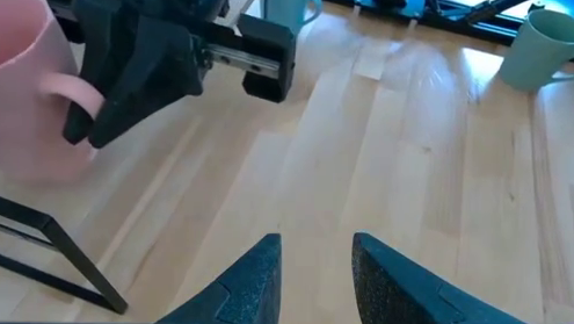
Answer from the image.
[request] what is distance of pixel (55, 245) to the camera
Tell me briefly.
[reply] Relative to the camera, pixel (55, 245) sits at a depth of 24.4 centimetres.
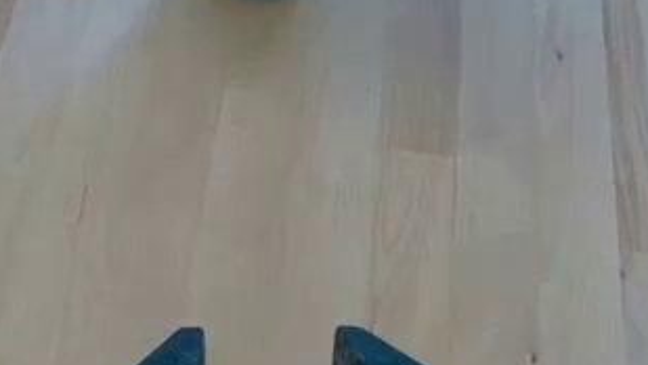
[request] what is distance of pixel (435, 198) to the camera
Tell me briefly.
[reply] Relative to the camera, pixel (435, 198) sits at a depth of 40.9 centimetres.
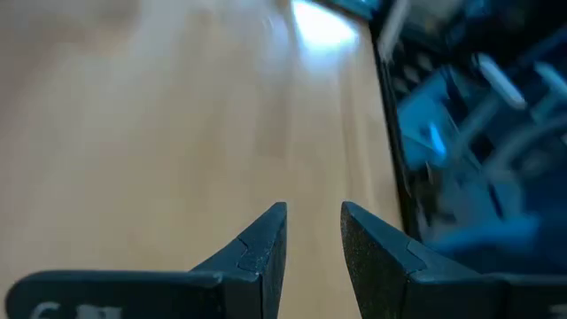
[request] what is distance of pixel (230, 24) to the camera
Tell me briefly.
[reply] Relative to the camera, pixel (230, 24) sits at a depth of 48.0 centimetres.
